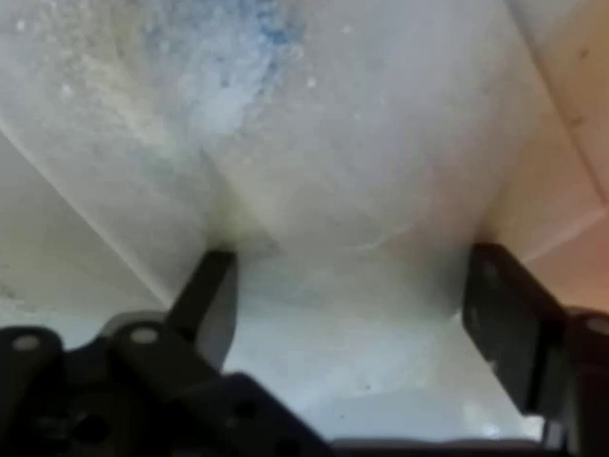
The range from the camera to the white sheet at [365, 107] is 5.9 inches.
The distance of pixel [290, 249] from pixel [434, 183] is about 1.4 inches.
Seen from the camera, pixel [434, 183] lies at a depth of 6.4 inches.
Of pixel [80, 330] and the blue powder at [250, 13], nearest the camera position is the blue powder at [250, 13].
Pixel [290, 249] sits 6.4 inches from the camera.
